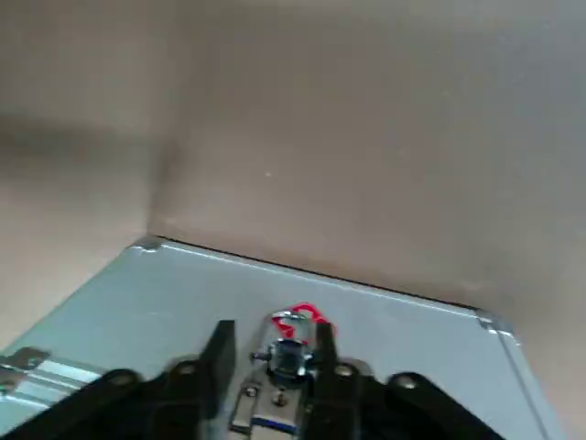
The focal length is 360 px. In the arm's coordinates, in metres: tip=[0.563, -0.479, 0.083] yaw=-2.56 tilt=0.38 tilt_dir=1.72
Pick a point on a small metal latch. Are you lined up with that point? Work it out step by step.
Small metal latch: at (288, 357)
Spot straight below the gripper: (275, 340)
Error right in the image: about 0.007 m
Error up in the image: about -0.001 m
Image right, in the arm's axes = (cos(yaw), sin(yaw)) = (cos(-2.56), sin(-2.56)) = (-0.836, -0.549)
Image up, in the arm's axes = (-sin(yaw), cos(yaw)) = (0.549, -0.836)
Move = error right * image right + error up * image up = 0.007 * (-0.836, -0.549) + (-0.001) * (0.549, -0.836) = (-0.006, -0.003) m
Goal = tip + move = (0.563, -0.479) + (-0.006, -0.003) = (0.557, -0.482) m
Distance to move = sqrt((-0.006)^2 + (-0.003)^2) = 0.007 m
Lined up (within 0.02 m)? 0.007 < 0.02, so yes
